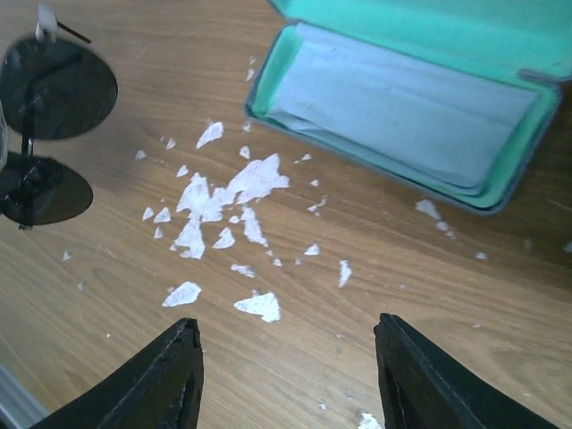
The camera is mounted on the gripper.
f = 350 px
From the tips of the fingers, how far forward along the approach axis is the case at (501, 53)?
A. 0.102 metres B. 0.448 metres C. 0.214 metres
A. 0.102 metres
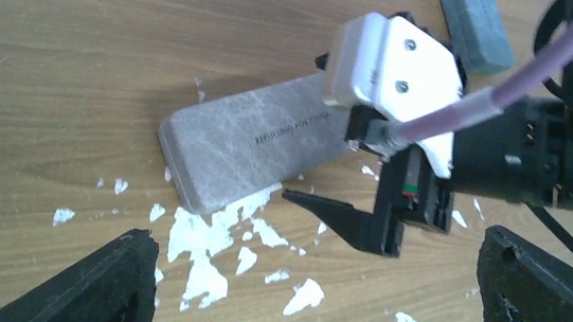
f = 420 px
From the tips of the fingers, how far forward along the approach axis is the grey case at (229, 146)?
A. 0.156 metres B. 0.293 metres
A. 0.156 metres
